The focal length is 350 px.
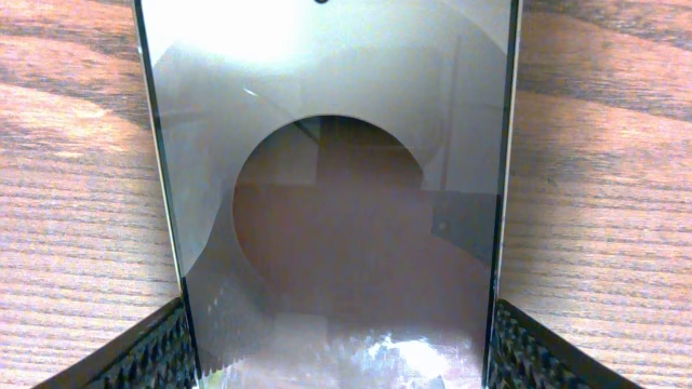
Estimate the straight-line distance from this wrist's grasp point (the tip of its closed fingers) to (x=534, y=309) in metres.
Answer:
0.052

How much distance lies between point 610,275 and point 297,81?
0.309ft

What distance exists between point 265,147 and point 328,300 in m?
0.040

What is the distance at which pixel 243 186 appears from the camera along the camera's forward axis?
0.080m

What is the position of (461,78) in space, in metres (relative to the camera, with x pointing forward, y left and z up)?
(0.073, -0.023, 0.024)

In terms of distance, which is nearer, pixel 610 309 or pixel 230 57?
pixel 230 57

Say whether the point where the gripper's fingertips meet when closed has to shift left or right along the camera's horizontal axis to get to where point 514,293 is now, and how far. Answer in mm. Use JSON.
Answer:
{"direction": "right", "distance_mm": 46}

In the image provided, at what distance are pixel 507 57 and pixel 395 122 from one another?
26mm

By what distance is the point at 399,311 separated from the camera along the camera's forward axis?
87 millimetres

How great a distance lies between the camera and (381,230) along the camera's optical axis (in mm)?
82

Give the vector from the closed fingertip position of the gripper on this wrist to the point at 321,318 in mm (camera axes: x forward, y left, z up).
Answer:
(-8, 6, 3)

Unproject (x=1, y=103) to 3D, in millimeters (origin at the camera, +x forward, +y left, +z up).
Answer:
(84, 84, 22)

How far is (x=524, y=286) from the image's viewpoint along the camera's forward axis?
3.70 inches

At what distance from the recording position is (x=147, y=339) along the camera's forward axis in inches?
2.69

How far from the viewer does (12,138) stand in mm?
86

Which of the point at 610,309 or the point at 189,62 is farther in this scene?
the point at 610,309

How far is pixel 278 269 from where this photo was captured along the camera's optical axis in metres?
0.084

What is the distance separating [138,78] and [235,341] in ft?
0.224

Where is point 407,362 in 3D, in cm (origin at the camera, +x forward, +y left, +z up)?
(9.0, -1.5, -4.3)

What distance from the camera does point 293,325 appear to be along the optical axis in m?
0.088

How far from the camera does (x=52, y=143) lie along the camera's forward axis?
0.086m

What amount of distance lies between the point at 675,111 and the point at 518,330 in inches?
2.51

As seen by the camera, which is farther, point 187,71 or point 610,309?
point 610,309
